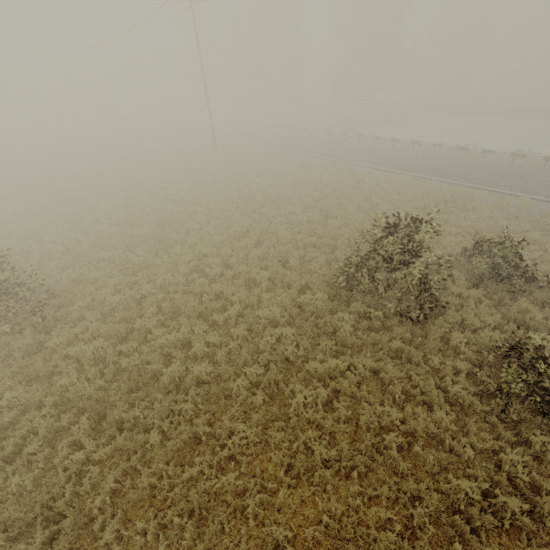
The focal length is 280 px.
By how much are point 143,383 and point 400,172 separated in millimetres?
21886

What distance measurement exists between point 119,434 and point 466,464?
310 inches

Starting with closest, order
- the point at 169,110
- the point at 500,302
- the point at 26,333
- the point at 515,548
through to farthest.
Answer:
the point at 515,548 → the point at 26,333 → the point at 500,302 → the point at 169,110

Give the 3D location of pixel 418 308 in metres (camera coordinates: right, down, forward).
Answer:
(4.46, 1.05, 8.52)

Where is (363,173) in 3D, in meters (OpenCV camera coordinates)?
(6.69, -7.73, 20.88)

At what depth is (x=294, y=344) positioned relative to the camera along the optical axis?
802 centimetres

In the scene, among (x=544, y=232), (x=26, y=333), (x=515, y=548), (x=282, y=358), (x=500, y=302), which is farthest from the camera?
(x=544, y=232)

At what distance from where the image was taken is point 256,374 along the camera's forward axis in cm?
768

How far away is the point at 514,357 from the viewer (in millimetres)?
6328

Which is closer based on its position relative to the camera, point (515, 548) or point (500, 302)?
point (515, 548)

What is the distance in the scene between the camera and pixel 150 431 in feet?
22.0

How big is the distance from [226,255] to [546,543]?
1148cm

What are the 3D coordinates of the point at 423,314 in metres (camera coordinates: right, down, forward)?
(4.59, 1.21, 8.52)

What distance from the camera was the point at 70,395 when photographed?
680cm

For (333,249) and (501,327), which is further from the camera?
(333,249)

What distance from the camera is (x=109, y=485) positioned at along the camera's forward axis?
18.2ft

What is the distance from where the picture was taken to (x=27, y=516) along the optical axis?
5168 mm

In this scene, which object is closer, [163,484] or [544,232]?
[163,484]

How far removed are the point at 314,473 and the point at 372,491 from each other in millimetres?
1160
